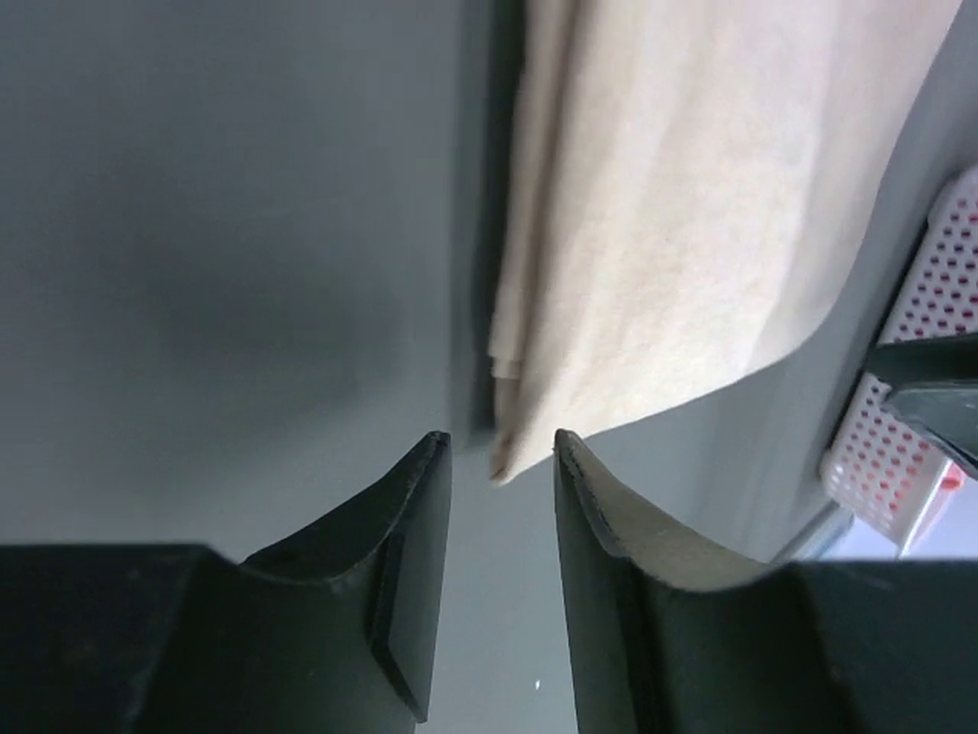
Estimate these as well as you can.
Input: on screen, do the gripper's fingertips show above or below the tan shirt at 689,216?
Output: In the shot, the gripper's fingertips are below the tan shirt at 689,216.
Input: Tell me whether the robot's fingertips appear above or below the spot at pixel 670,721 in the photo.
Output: In the photo, the robot's fingertips are above the spot at pixel 670,721.
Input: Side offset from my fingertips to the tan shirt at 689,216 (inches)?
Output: 2.2 in right, more or less.
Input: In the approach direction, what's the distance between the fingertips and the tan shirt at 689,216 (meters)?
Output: Approximately 0.071 m.
